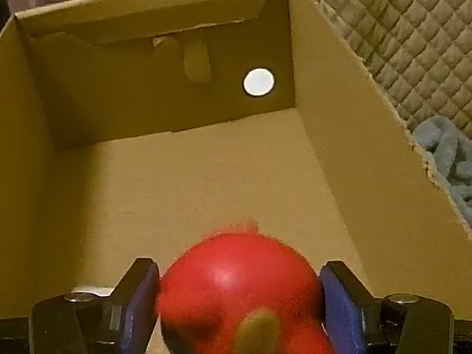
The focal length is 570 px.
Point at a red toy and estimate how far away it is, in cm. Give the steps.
Position in the image: (239, 302)
Endpoints: (163, 331), (321, 293)
Apparent size = √((321 - 163)² + (331 - 293)²) = 163 px
Real size ≈ 3.7 cm
Distance from the camera = focal length · real size / apparent size = 570 · 3.7 / 163 = 12.9 cm
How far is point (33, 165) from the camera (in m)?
0.40
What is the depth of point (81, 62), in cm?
42.5
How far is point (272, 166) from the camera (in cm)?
42.2
